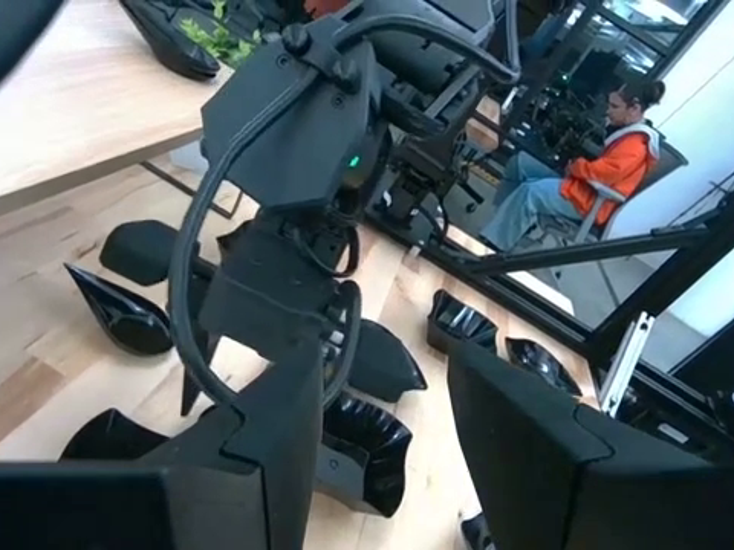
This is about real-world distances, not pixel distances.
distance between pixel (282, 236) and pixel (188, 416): 0.17 meters
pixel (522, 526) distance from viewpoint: 0.07 meters
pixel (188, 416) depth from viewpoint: 0.34 meters
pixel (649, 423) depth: 0.75 meters
